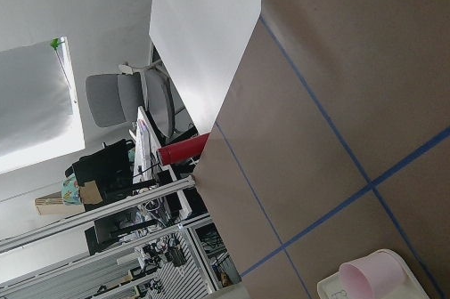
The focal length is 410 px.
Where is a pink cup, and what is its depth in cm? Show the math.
Pixel: (370, 277)
Endpoints: (345, 291), (398, 261)
Size in pixels = sqrt((398 - 345)^2 + (291 - 261)^2) = 61 px
Physical size ≈ 10.0 cm
Depth = focal length * physical size / size in pixels = 410 * 10.0 / 61 = 67.2 cm
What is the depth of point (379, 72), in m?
0.606
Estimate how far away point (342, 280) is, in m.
0.721
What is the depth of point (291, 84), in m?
0.810
